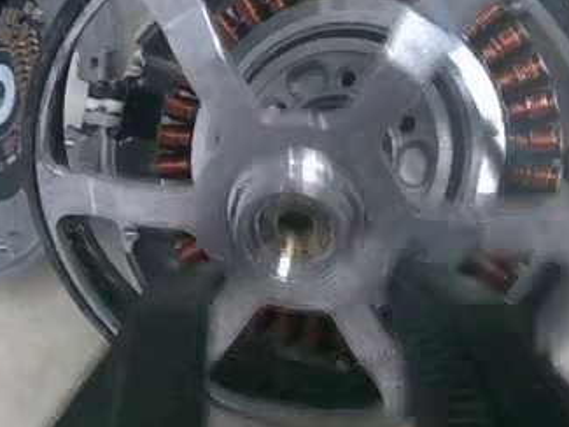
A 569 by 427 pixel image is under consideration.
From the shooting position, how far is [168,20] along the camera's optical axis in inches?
4.35

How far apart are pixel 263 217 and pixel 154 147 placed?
0.032 metres

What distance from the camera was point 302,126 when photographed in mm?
104

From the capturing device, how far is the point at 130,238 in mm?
131

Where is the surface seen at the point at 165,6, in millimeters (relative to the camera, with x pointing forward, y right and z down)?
(110, -19, -33)

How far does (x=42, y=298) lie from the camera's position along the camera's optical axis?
6.35 inches

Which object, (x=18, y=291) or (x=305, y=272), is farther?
(x=18, y=291)

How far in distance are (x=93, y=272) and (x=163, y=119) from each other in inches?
1.51

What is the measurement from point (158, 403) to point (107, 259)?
79 mm

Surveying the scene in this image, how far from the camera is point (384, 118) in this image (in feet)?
0.347

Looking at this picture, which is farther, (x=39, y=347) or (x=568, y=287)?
(x=39, y=347)

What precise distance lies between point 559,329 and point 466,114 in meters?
0.040

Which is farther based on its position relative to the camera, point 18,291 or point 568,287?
point 18,291

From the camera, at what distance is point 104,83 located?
12.9cm

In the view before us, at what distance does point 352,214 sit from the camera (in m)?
0.105

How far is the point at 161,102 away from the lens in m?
0.126

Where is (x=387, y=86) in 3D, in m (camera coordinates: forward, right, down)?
(0.106, 0.015, -0.019)

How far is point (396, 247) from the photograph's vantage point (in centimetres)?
10.7

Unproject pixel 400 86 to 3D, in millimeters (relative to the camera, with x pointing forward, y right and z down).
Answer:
(107, 17, -19)

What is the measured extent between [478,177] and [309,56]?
35mm
